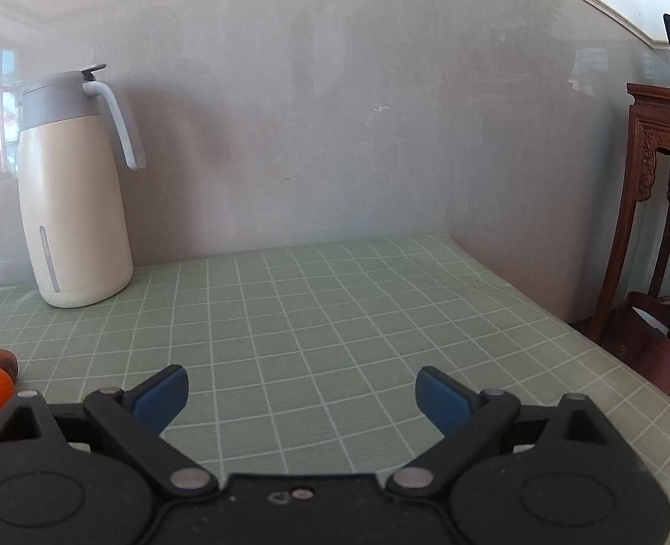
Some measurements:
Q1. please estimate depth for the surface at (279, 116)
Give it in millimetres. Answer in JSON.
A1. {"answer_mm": 472}

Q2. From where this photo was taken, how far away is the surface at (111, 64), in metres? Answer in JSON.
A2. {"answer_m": 0.374}

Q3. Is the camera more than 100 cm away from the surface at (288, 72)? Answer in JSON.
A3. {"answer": false}

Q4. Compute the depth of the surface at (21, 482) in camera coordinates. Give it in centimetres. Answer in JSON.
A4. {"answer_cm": 4.0}

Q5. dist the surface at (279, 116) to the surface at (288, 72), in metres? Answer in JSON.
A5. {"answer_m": 0.063}

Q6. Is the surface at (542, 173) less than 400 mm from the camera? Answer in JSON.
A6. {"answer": false}

